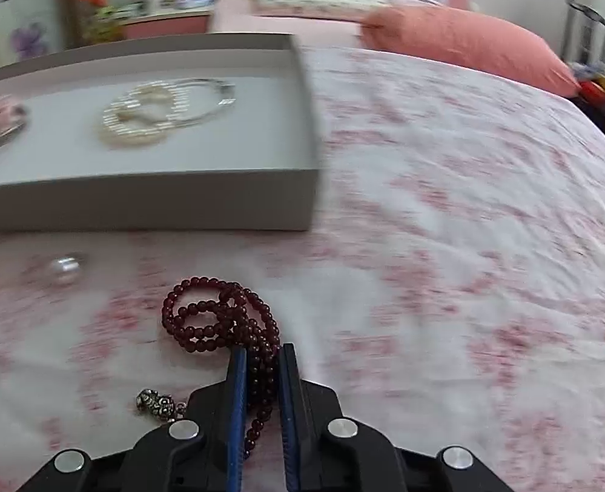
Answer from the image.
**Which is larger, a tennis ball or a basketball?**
A basketball

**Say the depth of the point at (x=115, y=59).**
27.8 cm

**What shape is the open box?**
The open box looks rectangular with low, straight sides.

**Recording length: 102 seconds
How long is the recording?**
102 seconds

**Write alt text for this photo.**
A robot gripper reaches around a beaded strand on a patterned cloth near an open box of jewelry.

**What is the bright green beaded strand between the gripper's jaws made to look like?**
It's dark red, not green; it looks like beaded jewelry.

